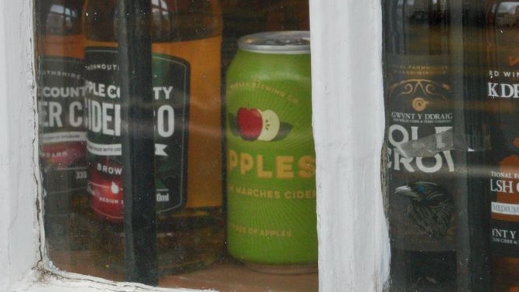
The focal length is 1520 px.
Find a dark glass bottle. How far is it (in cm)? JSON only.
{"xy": [62, 35], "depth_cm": 92.3}
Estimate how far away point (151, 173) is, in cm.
89.4
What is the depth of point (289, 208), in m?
0.868
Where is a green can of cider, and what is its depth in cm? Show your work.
Position in the image: (271, 153)
Edges: (269, 32), (273, 271)
Span in the image = sqrt((273 - 269)^2 + (271 - 32)^2) = 239 px
Real span: about 13.7 cm
Depth = focal length * real span / span in the image = 1520 * 13.7 / 239 = 87.1 cm
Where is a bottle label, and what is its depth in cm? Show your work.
Position in the image: (418, 173)
Edges: (414, 56), (422, 249)
Span in the image = sqrt((422 - 414)^2 + (249 - 56)^2) = 193 px
Real span: about 10.5 cm
Depth = focal length * real span / span in the image = 1520 * 10.5 / 193 = 82.7 cm
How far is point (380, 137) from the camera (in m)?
0.803
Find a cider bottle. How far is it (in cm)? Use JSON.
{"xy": [172, 93], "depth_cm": 90.2}
